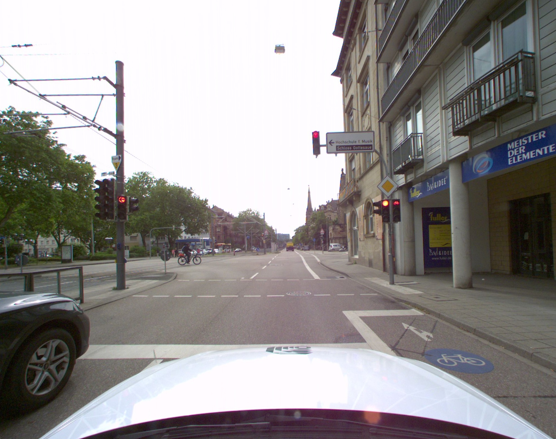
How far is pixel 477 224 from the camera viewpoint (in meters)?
11.9

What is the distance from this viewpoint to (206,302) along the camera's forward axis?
7206 mm

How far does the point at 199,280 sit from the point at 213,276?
1.75 metres

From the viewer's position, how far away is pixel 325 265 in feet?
67.2

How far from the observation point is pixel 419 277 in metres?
11.0

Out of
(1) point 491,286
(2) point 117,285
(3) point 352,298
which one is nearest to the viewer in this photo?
(3) point 352,298

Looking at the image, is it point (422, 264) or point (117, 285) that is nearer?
point (117, 285)

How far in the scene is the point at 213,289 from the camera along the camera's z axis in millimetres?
9212

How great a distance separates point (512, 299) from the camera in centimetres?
615

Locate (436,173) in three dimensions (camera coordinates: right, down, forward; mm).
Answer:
(6212, -1763, 10826)

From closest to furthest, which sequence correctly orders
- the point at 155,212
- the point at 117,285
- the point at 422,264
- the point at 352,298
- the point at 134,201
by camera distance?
the point at 352,298 < the point at 134,201 < the point at 117,285 < the point at 422,264 < the point at 155,212

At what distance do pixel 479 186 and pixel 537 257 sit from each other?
3.55 meters

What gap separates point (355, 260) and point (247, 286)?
11.4m

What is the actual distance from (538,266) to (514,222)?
1879 millimetres

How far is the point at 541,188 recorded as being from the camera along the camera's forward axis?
951 cm

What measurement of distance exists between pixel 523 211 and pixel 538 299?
7776 mm

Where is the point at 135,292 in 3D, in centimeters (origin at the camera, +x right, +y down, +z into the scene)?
(-451, 231, 860)

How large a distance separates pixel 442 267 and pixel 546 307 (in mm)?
7221

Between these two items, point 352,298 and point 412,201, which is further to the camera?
point 412,201

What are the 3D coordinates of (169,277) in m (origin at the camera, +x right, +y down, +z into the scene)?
(-5.06, 2.71, 12.72)

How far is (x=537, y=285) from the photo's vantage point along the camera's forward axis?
7.86 metres

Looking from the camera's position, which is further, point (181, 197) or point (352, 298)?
point (181, 197)

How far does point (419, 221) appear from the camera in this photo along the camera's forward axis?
39.7ft
